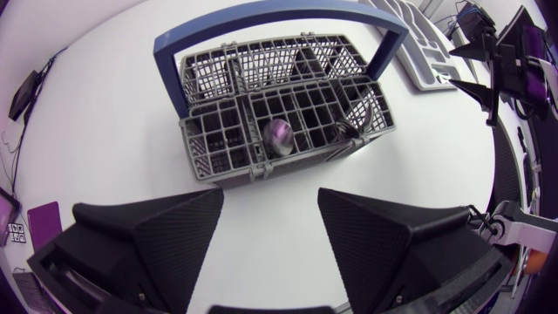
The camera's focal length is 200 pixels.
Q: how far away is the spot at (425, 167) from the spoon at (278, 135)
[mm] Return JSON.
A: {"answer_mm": 349}
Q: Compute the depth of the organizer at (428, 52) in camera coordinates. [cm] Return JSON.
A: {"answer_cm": 38.9}
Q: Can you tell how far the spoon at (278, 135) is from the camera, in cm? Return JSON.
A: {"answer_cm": 15.2}
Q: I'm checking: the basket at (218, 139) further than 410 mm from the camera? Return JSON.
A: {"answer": false}
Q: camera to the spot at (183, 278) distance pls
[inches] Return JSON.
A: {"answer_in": 2.5}
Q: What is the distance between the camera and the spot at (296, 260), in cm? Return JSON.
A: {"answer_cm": 24.7}
